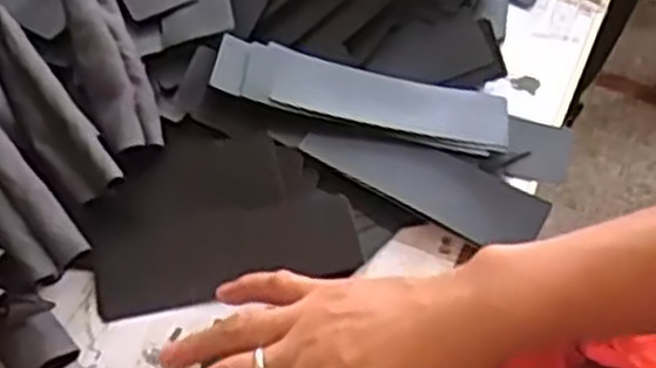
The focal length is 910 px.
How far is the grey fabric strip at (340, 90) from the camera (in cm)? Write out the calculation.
Edges: (214, 63), (509, 131)
Physical span ≈ 18.7 cm
Span in the image = √((509 - 214)² + (131 - 63)²) = 303 px
Distance = focal length · physical span / span in the image = 910 · 18.7 / 303 = 56.2 cm
